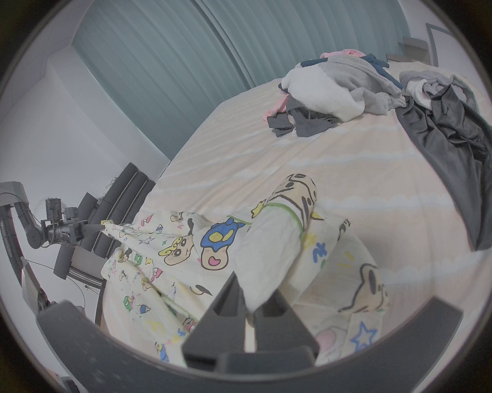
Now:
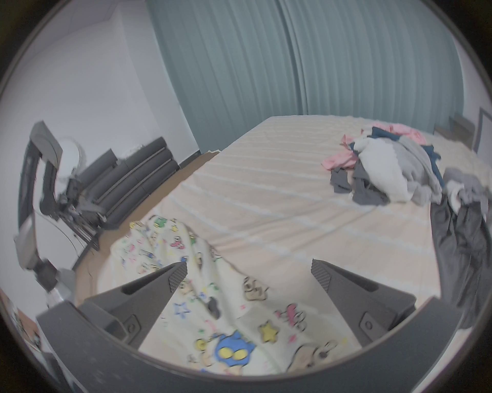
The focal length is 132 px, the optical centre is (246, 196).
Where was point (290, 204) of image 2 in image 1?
[232, 165]
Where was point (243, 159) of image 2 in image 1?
[195, 148]
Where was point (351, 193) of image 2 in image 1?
[294, 130]
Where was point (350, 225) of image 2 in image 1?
[296, 158]
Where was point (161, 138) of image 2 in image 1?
[131, 164]
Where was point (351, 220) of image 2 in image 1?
[297, 153]
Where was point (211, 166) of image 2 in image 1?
[170, 167]
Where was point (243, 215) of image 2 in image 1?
[193, 195]
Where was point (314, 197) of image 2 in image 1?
[255, 150]
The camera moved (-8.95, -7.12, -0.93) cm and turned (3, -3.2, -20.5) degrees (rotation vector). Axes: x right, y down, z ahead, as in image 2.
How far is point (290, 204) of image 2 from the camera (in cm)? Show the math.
In image 1: (232, 165)
Lens distortion: small
With the camera's turn undone = (232, 165) rotated by (-3, 3.2, 20.5) degrees = (250, 171)
Disparity in x = 250 - 290 = -40 px
Pixels from centre = 250 - 246 = 4 px
Depth = (focal length * move right - pixels from centre * move ahead) / disparity = (132 * (-8.95) - 4 * (-0.93)) / (-40) = (-1181.4 - (-3.72)) / (-40) = -1177.68 / (-40) = 29.4 cm
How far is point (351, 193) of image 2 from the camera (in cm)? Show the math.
In image 1: (294, 130)
Lens distortion: too large to triangulate
Depth by eye ≈ 25.4 cm
